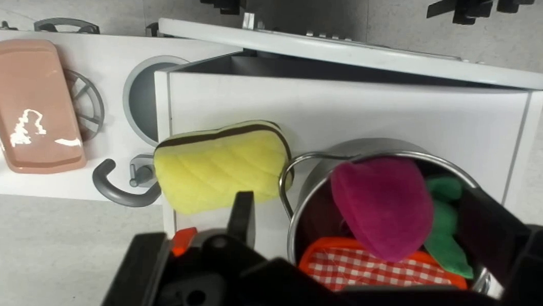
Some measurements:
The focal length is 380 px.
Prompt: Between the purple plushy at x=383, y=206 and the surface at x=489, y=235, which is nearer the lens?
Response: The surface at x=489, y=235

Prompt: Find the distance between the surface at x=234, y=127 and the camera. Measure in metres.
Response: About 0.239 metres

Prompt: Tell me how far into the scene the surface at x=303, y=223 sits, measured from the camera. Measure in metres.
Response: About 0.235 metres

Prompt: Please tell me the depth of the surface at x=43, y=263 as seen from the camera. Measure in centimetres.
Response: About 136.1 centimetres

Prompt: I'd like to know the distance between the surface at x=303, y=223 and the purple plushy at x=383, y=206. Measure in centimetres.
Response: About 6.1 centimetres

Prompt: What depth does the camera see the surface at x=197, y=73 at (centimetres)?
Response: About 26.3 centimetres

